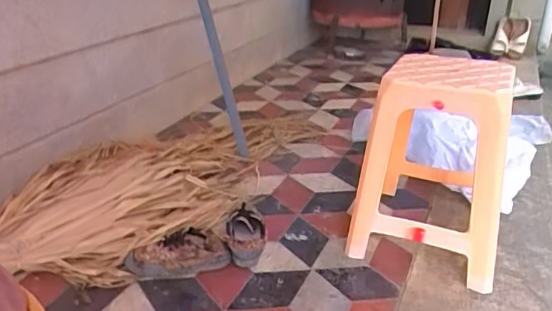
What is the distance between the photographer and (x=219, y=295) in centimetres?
104.7

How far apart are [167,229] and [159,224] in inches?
1.17

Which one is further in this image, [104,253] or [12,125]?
[12,125]

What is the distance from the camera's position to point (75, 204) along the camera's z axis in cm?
126.3

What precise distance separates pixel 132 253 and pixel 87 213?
0.209 meters

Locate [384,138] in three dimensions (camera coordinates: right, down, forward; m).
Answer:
(0.273, -0.043, 1.217)

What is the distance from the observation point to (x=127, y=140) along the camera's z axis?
154.8cm

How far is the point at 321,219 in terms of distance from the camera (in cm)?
128.1

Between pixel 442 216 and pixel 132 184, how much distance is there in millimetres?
873

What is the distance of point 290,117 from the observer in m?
1.862

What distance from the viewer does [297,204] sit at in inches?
54.29

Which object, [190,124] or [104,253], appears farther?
[190,124]

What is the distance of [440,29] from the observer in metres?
2.651

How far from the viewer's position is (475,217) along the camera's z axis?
1034mm

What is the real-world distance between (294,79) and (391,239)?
45.67 inches

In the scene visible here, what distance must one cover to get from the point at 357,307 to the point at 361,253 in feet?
0.579

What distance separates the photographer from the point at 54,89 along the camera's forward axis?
1355 millimetres

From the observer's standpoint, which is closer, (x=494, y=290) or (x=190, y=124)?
(x=494, y=290)

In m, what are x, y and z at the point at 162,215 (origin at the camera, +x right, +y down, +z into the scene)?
(-0.309, 0.163, 1.312)

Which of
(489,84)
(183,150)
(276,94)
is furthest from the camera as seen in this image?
(276,94)

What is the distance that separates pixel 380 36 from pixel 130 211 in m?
1.660

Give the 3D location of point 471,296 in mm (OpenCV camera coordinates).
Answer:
(416, 301, 1029)

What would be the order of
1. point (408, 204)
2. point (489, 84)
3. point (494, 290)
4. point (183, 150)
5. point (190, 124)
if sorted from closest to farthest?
point (489, 84) → point (494, 290) → point (408, 204) → point (183, 150) → point (190, 124)
